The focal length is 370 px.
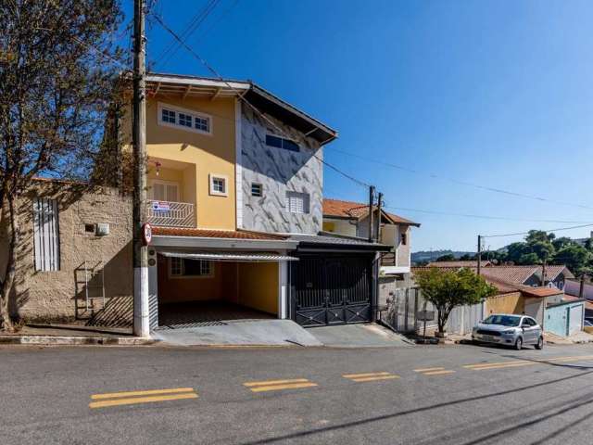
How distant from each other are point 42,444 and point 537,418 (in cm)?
686

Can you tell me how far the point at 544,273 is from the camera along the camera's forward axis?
36.5 metres

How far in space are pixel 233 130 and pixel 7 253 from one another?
10128mm

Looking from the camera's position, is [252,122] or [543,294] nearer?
[252,122]

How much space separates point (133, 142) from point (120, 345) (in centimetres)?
508

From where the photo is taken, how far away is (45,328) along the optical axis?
9039 millimetres

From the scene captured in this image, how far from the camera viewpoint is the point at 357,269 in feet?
53.5

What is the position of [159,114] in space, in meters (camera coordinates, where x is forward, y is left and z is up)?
(14.96, 5.55, 4.39)

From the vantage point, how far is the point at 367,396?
20.3 feet

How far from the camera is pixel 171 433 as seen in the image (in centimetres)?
418

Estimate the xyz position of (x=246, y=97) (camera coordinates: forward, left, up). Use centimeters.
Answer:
(1722, 236, 583)

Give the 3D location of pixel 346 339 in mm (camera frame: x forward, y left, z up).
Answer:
(13492, -1851, -4296)

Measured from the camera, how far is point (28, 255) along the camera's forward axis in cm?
916

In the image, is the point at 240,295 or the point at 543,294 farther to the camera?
the point at 543,294

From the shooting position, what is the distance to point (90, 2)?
8.54m

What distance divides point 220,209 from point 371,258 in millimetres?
7049

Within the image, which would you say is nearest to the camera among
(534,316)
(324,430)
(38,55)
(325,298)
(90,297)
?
(324,430)

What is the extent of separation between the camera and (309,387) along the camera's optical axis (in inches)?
251

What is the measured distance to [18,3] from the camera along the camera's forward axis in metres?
7.81

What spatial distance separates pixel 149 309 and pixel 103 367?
4.33 m

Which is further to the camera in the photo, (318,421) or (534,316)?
(534,316)

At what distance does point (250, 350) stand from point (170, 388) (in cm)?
413

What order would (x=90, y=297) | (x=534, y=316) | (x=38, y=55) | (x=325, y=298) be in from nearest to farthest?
(x=38, y=55) < (x=90, y=297) < (x=325, y=298) < (x=534, y=316)
